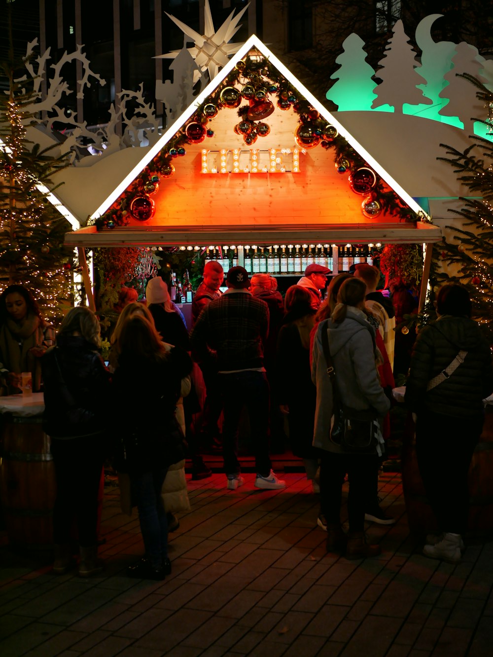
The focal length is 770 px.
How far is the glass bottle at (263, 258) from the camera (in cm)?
1081.2
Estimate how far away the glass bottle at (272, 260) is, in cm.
1085.2
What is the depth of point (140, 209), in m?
8.961
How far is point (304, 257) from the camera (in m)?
10.812
